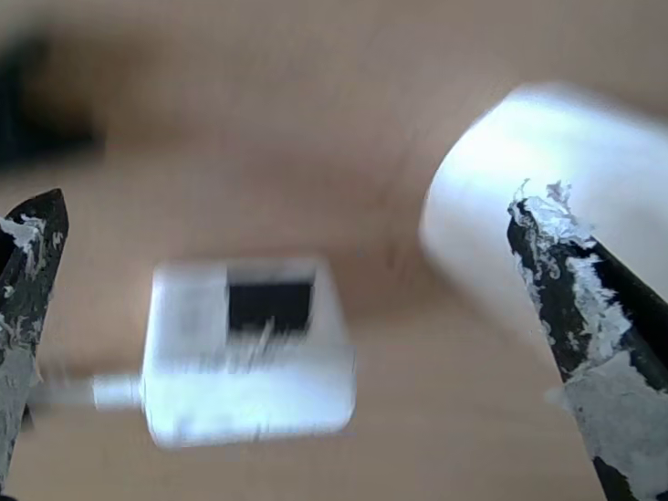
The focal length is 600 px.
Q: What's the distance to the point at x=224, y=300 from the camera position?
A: Approximately 17.6 centimeters.
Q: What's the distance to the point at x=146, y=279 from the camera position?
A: Approximately 18.6 centimeters.
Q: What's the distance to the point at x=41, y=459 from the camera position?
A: Approximately 19.9 centimeters.
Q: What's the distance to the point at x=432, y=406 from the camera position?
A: Approximately 30.4 centimeters.
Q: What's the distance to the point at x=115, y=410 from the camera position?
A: Approximately 20.5 centimeters.
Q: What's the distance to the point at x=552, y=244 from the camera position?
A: Approximately 11.2 centimeters.
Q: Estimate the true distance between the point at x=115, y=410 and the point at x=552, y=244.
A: It comes to 16.1 centimeters.
